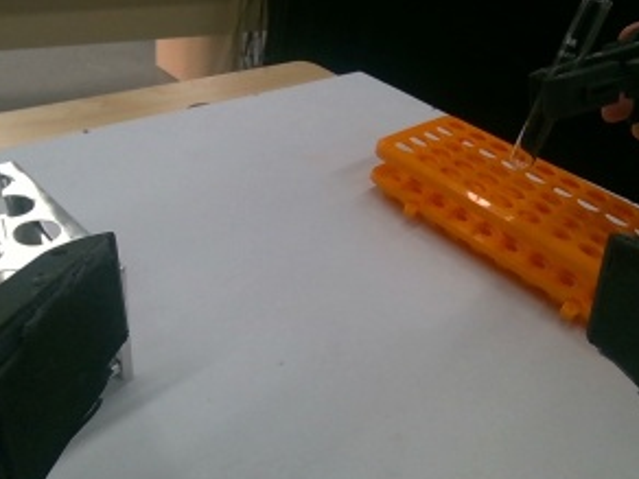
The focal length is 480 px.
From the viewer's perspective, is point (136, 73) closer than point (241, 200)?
No

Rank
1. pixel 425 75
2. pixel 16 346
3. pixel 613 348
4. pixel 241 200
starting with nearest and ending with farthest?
pixel 16 346
pixel 613 348
pixel 241 200
pixel 425 75

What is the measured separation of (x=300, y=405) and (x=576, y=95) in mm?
227

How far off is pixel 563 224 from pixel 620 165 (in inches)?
31.27

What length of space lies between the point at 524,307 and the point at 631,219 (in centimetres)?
11.9

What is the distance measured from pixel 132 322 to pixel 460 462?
0.620 feet

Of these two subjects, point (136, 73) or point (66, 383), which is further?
point (136, 73)

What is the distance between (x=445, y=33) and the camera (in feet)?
3.995

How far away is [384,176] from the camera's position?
40.9cm

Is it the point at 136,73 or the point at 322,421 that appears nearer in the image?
the point at 322,421

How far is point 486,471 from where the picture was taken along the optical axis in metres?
0.238

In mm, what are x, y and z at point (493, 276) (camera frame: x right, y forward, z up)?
(131, 363, -28)

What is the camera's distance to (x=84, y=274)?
0.073 metres

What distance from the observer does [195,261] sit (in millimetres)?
312

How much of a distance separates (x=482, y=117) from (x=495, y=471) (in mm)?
1102

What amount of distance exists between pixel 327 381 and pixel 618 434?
16.9cm

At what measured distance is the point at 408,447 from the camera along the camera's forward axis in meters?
0.240

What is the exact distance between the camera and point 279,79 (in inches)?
25.38

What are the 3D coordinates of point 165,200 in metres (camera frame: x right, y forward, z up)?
(-0.117, 0.358, 0.030)

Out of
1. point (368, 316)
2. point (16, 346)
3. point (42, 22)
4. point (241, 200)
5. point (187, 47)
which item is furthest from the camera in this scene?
point (187, 47)

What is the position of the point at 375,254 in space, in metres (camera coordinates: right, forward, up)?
(0.041, 0.356, -0.011)

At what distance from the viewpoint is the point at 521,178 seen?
1.282 feet

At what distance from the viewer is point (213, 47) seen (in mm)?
1923
